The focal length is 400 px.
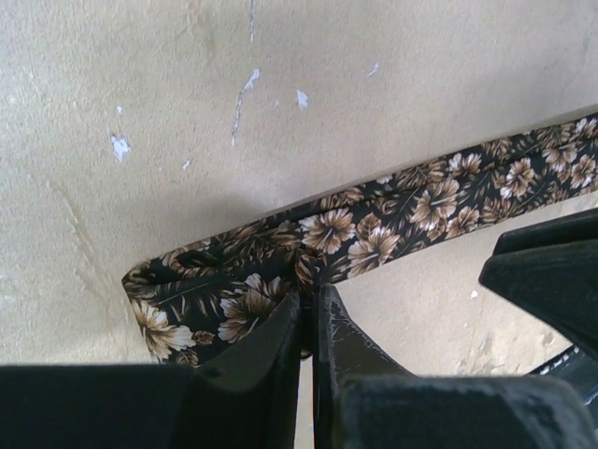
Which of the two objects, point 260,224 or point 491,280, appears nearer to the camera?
point 491,280

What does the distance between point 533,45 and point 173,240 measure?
0.211 metres

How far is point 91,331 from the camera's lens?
159 mm

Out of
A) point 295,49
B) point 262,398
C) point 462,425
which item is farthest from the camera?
point 295,49

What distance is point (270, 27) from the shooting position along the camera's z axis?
15.4 centimetres

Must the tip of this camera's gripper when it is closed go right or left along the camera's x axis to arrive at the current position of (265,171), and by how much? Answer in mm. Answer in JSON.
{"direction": "left", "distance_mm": 20}

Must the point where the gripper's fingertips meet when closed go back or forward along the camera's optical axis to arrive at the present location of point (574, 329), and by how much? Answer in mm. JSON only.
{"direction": "back", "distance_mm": 28}

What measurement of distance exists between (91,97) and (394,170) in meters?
0.129

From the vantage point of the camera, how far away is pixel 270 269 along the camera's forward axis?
162mm

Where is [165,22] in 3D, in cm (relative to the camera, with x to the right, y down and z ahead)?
(-4.5, -6.8, 14.1)

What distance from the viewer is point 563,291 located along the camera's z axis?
11.6cm

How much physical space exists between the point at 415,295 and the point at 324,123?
11.2cm

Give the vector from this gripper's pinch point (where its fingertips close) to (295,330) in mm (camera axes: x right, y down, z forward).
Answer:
(-7, 2, -40)

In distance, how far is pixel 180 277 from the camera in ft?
0.507

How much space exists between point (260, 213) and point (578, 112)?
0.704 feet

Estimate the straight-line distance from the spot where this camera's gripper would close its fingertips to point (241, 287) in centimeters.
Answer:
2.9

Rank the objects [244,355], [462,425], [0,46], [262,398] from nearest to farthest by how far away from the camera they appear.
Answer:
[462,425] < [262,398] < [244,355] < [0,46]

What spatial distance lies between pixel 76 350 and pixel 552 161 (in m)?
0.257

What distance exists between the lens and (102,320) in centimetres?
15.9

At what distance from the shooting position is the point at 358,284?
204 millimetres

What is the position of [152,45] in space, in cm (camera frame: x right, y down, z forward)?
(-4.9, -6.1, 14.1)

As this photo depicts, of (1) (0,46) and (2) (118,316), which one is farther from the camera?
(2) (118,316)

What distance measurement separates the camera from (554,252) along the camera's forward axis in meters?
0.116

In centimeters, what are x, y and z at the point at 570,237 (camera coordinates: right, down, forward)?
(9.0, 0.4, 12.5)

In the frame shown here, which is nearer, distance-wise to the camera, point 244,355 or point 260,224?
point 244,355

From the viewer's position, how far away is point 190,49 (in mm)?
146

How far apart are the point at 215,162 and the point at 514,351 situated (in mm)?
255
